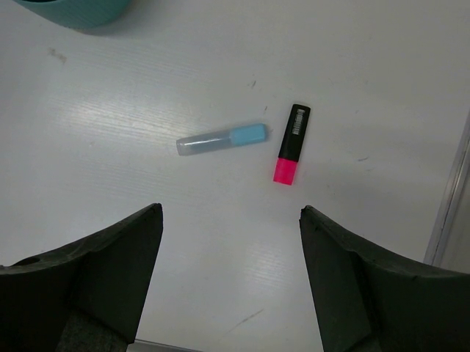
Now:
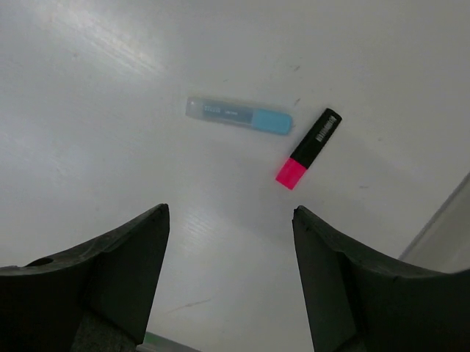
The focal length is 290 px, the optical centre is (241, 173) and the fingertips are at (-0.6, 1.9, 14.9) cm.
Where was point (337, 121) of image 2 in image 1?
[306, 111]
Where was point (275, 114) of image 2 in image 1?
[249, 127]
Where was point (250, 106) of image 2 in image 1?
[227, 129]
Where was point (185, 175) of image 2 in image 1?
[197, 203]
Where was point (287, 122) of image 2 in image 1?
[261, 129]
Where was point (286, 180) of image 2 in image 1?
[283, 178]
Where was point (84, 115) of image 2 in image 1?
[109, 183]
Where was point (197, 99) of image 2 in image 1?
[184, 139]
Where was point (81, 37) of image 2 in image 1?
[91, 129]
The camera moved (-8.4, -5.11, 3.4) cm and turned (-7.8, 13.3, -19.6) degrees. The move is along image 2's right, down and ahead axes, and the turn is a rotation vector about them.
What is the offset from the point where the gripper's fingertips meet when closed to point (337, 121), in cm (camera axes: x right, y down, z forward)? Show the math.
In image 1: (306, 111)
Lens distortion: small
Corrected for the turn = (306, 111) rotated by (7.8, -13.3, 19.6) degrees = (263, 86)
Disparity in x = 263 - 337 = -74 px
Pixels from centre = 263 - 241 = 22 px
Depth = (focal length · move right - pixels from centre · move ahead) / disparity = (290 · (-8.4) - 22 · 3.4) / (-74) = (-2436 - 74.8) / (-74) = -2510.8 / (-74) = 33.9 cm
Right of the camera = (x - centre x) · depth / focal length = (337 - 241) · 33.9 / 290 = 11.2 cm
Down from the camera = (y - centre y) · depth / focal length = (121 - 173) · 33.9 / 290 = -6.1 cm
From the fingertips = (right, down, depth) - fingertips = (11.2, -6.1, 33.9) - (-0.6, 1.9, 14.9) = (11.8, -8.0, 19.0) cm
Between the fingers? no
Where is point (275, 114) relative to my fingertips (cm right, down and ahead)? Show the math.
In image 1: (249, 127)
Lens distortion: small
Corrected for the turn = (249, 127) rotated by (7.8, -13.3, 19.6) degrees = (204, 79)
Disparity in x = 204 - 275 = -71 px
Pixels from centre = 204 - 241 = -37 px
Depth = (focal length · move right - pixels from centre · move ahead) / disparity = (290 · (-8.4) - (-37) · 3.4) / (-71) = (-2436 - (-125.8)) / (-71) = -2310.2 / (-71) = 32.5 cm
Right of the camera = (x - centre x) · depth / focal length = (275 - 241) · 32.5 / 290 = 3.8 cm
Down from the camera = (y - centre y) · depth / focal length = (114 - 173) · 32.5 / 290 = -6.6 cm
From the fingertips = (right, down, depth) - fingertips = (3.8, -6.6, 32.5) - (-0.6, 1.9, 14.9) = (4.4, -8.5, 17.6) cm
Between the fingers? no
